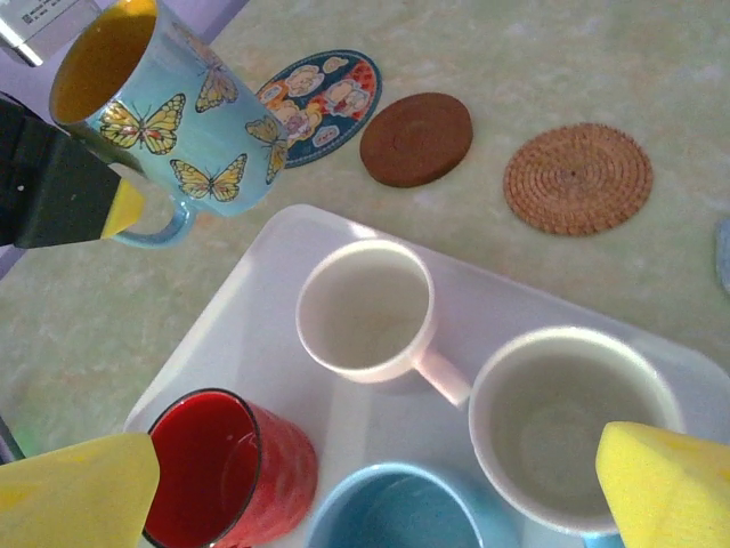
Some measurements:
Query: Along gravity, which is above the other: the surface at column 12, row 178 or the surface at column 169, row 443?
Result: The surface at column 12, row 178 is higher.
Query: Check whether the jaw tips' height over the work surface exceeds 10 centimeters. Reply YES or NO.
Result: YES.
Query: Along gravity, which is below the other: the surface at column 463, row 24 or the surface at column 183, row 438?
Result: It's the surface at column 463, row 24.
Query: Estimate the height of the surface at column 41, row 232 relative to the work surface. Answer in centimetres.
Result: Its height is 19.9 centimeters.
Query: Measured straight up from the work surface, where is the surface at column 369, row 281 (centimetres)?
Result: Its height is 7.1 centimeters.
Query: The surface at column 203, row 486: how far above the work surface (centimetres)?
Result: Its height is 3.2 centimeters.
